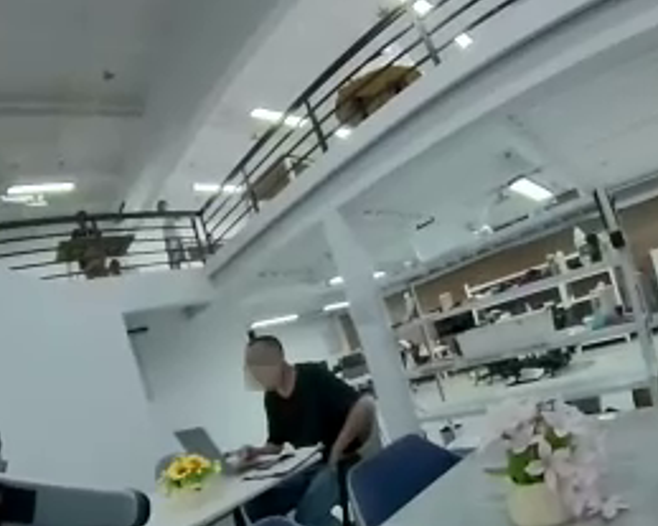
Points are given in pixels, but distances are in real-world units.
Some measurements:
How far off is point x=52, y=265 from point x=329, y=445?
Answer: 4.42 m
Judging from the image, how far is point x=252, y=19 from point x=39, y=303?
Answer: 3.48 m
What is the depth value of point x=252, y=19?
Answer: 4.00 m
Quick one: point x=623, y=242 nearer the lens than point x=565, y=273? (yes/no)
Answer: Yes
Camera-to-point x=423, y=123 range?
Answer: 2.82 m
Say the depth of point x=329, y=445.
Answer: 1.69 m
